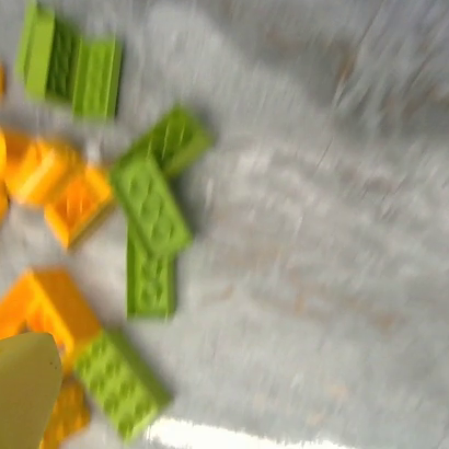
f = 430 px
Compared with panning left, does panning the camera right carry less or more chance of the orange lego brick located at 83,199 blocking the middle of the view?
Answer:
less
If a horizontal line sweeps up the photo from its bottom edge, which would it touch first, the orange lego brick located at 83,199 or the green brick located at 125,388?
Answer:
the green brick
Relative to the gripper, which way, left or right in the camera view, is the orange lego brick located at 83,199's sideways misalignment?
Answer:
left
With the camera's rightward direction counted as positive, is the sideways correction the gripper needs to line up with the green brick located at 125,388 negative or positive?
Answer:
negative
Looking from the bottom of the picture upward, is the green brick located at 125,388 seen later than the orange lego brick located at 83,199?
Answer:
no
